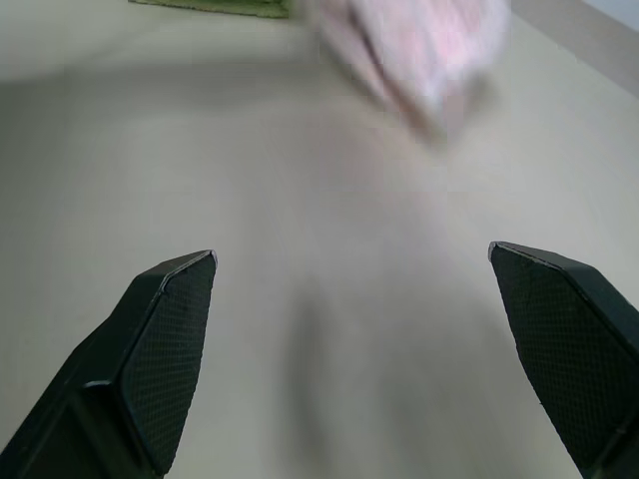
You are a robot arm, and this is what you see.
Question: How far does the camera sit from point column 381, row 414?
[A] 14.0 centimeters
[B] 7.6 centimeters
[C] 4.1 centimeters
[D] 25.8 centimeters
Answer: [A] 14.0 centimeters

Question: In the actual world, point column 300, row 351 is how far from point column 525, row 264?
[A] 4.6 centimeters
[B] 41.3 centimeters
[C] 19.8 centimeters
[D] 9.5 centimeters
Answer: [D] 9.5 centimeters

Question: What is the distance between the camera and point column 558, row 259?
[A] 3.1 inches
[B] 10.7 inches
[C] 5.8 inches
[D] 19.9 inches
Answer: [A] 3.1 inches

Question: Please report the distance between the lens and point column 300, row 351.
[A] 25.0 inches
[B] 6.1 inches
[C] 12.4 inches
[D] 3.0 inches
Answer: [B] 6.1 inches

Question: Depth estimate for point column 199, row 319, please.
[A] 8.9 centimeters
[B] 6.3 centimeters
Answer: [A] 8.9 centimeters

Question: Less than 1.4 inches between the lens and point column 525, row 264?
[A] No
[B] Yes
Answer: [A] No

